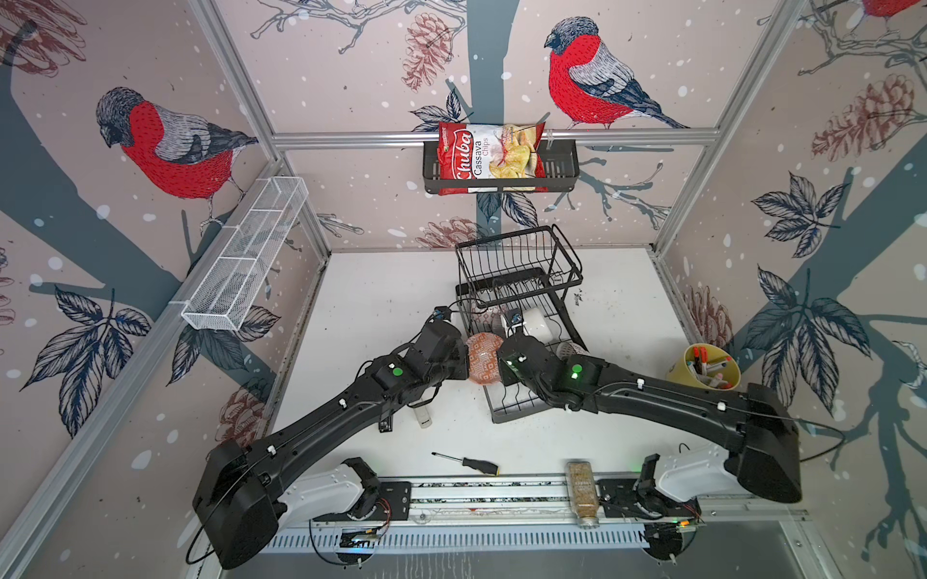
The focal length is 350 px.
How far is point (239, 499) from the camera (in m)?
0.39
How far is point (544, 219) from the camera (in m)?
1.20
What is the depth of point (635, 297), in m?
1.09
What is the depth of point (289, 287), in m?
1.17
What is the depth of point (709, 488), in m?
0.55
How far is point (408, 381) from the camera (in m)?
0.55
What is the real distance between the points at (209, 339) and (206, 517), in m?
0.44
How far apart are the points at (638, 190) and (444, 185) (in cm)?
62.5
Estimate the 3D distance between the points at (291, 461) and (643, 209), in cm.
116.2
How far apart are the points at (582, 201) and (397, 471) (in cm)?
93.6
